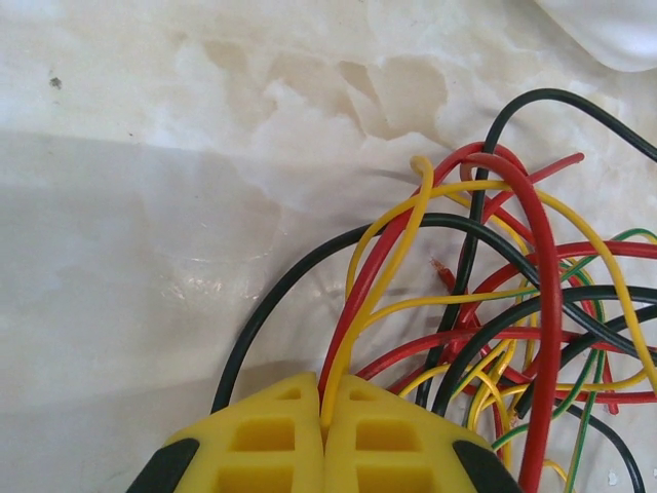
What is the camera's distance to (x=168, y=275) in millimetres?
87

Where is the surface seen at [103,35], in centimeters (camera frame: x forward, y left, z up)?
(8.2, 4.5, 4.4)

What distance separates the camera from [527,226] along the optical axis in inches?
5.76

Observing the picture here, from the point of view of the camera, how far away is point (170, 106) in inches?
3.47

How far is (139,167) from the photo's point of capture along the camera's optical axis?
8.5 cm

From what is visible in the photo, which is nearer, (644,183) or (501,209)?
(501,209)

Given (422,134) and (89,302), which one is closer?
(89,302)

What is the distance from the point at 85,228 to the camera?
3.13 inches

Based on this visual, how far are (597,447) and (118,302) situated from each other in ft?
0.611

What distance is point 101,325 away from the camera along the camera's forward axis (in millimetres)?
80

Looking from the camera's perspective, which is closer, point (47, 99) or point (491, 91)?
point (47, 99)

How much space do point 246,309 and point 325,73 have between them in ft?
0.213

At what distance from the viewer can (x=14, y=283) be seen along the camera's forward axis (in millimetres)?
74

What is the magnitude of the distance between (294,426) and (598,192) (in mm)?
167

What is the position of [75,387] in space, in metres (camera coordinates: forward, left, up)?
(0.078, 0.048, -0.027)

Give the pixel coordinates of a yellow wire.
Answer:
[386, 267]

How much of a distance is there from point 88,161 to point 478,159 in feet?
0.276

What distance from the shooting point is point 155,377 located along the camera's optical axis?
0.085 m
